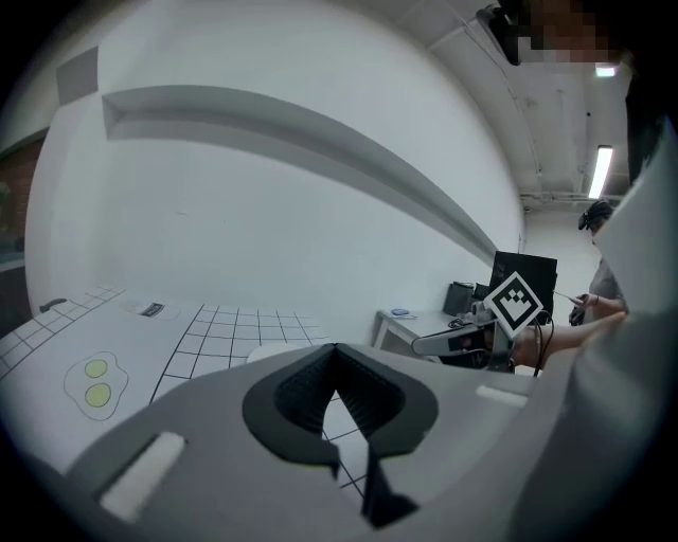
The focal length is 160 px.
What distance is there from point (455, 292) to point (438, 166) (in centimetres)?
94.2

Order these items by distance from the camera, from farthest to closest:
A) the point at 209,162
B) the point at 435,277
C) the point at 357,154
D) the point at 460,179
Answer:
the point at 435,277, the point at 460,179, the point at 357,154, the point at 209,162

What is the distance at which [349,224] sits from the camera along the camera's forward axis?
69.1 cm

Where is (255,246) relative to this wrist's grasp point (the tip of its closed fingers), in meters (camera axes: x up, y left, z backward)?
(0.136, 0.310, -0.442)

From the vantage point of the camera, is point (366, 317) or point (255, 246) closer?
point (255, 246)

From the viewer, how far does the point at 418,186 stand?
0.759m

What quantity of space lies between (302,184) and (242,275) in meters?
0.422

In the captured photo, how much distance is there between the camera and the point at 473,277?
1.344m

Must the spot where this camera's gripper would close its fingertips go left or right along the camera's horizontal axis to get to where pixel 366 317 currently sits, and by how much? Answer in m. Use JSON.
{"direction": "right", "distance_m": 0.145}

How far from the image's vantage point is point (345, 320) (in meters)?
0.774

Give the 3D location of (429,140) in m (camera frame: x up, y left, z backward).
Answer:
(0.676, -0.485, -0.636)

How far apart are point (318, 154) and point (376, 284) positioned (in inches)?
26.30

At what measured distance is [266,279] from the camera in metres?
0.589

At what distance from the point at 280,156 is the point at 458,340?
0.744m

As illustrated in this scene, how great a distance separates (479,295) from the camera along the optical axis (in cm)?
101.9

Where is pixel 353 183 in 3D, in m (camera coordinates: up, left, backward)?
(0.381, -0.072, -0.665)

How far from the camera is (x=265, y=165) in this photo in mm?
509

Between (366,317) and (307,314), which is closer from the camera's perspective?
(307,314)

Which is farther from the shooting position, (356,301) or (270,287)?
(356,301)

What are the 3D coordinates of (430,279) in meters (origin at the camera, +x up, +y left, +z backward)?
(-0.080, -0.642, -1.008)

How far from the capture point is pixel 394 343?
84.9 centimetres

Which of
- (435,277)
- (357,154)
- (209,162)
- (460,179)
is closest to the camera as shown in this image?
(209,162)

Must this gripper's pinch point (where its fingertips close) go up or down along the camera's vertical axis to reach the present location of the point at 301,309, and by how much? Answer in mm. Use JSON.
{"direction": "down", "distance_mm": 124}

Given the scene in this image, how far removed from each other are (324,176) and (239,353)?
66.8 centimetres

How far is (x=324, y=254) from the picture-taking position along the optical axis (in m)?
0.669

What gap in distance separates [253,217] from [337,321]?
1.917 ft

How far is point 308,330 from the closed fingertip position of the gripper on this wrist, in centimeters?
40.1
